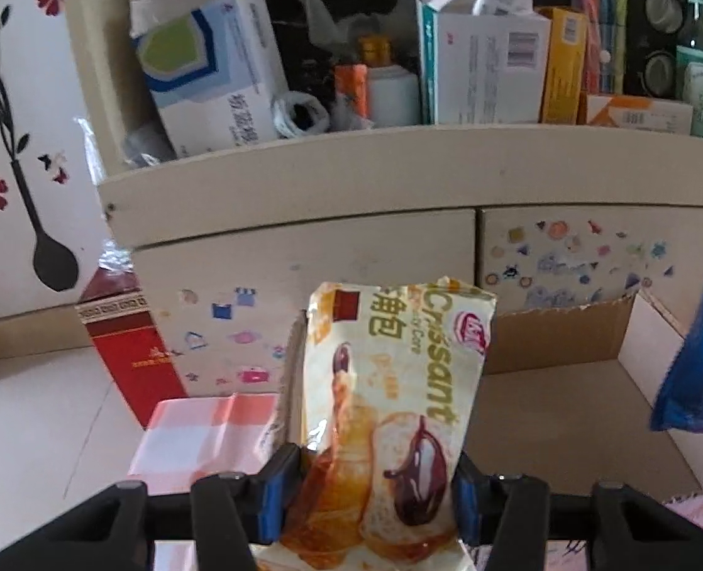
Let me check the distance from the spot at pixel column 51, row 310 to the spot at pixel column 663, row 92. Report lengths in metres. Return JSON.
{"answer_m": 1.176}
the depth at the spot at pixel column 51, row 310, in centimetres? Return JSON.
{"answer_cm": 93.8}
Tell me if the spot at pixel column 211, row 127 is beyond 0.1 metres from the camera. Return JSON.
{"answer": true}
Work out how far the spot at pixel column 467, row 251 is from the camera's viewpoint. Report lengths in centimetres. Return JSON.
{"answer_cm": 33.1}
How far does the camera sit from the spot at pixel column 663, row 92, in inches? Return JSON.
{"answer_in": 12.9}
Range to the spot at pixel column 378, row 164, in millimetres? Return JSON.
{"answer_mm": 301}
